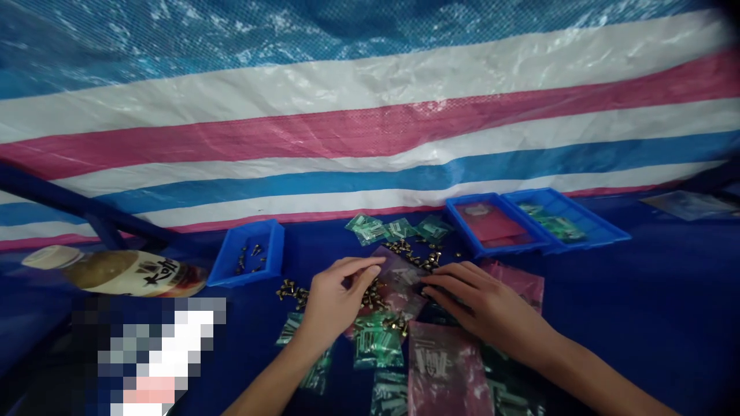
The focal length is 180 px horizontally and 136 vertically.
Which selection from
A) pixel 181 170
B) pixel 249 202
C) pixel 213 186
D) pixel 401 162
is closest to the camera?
pixel 401 162

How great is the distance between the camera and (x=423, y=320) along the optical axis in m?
0.242

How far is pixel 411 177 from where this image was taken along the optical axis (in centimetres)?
33.1

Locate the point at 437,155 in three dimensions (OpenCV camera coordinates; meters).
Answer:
(0.105, -0.111, 0.281)

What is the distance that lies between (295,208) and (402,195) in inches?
9.71

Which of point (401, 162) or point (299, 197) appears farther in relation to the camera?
point (299, 197)

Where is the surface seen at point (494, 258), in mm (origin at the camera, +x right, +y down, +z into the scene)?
(206, 107, 298)

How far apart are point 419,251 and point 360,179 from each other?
206 mm

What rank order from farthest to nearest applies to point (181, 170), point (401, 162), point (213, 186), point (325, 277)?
point (213, 186)
point (181, 170)
point (401, 162)
point (325, 277)

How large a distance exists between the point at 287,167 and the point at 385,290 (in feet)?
1.005

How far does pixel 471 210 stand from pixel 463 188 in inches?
2.38

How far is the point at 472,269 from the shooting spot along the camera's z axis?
8.65 inches

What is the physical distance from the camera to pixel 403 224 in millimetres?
374

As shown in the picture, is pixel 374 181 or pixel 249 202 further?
pixel 249 202

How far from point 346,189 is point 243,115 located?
0.689ft

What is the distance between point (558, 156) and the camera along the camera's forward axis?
0.999 feet

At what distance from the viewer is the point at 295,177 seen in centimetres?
34.2

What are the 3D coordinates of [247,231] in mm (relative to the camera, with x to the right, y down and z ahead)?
(-259, 62, 388)

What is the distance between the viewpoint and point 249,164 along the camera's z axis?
0.996 feet

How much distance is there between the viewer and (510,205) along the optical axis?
320mm

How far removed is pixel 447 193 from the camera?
1.197ft

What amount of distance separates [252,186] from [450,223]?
0.412 meters

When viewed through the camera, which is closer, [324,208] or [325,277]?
[325,277]
